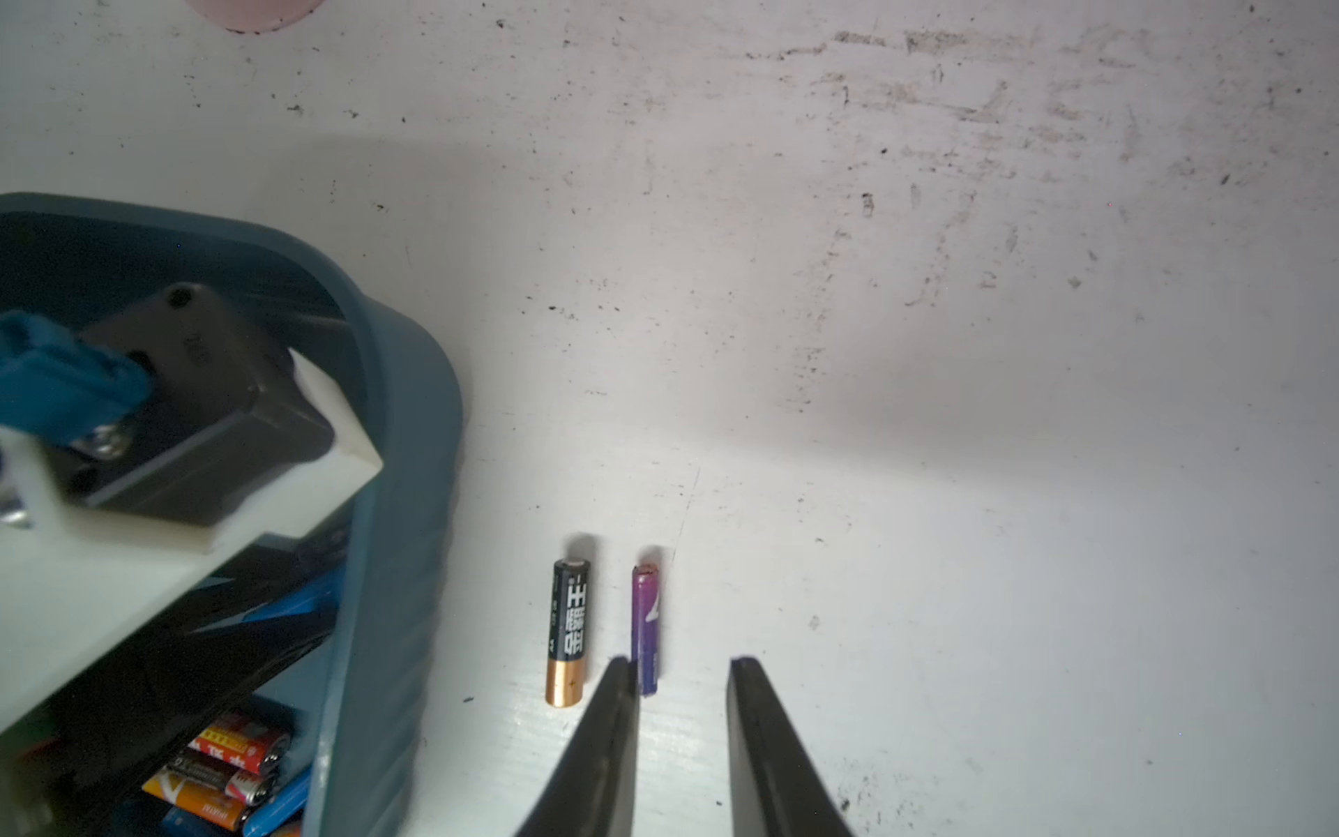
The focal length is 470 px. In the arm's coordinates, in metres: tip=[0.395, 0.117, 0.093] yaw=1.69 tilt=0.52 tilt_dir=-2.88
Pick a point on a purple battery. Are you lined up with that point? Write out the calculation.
Purple battery: at (644, 573)
Where the gripper would land: (691, 568)
Error right in the image: about -0.017 m
Error up in the image: about 0.000 m
Image right, in the arm's axes = (cos(yaw), sin(yaw)) = (cos(1.69), sin(1.69)) = (-0.119, 0.993)
Image up, in the arm's axes = (-sin(yaw), cos(yaw)) = (-0.993, -0.119)
Move = error right * image right + error up * image up = -0.017 * (-0.119, 0.993) + 0.000 * (-0.993, -0.119) = (0.002, -0.017) m
Goal = tip + move = (0.395, 0.117) + (0.002, -0.017) = (0.397, 0.100) m
Distance to move = sqrt(0.002^2 + (-0.017)^2) = 0.017 m
Lined up (within 0.02 m)? 0.017 < 0.02, so yes
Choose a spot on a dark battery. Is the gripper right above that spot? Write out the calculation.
Dark battery: at (565, 684)
Where the gripper would land: (691, 568)
Error right in the image: about -0.046 m
Error up in the image: about -0.038 m
Image right, in the arm's axes = (cos(yaw), sin(yaw)) = (cos(1.69), sin(1.69)) = (-0.119, 0.993)
Image up, in the arm's axes = (-sin(yaw), cos(yaw)) = (-0.993, -0.119)
Move = error right * image right + error up * image up = -0.046 * (-0.119, 0.993) + (-0.038) * (-0.993, -0.119) = (0.043, -0.041) m
Goal = tip + move = (0.395, 0.117) + (0.043, -0.041) = (0.438, 0.076) m
Distance to move = sqrt(0.043^2 + (-0.041)^2) = 0.059 m
Lined up (within 0.02 m)? 0.059 >= 0.02, so no
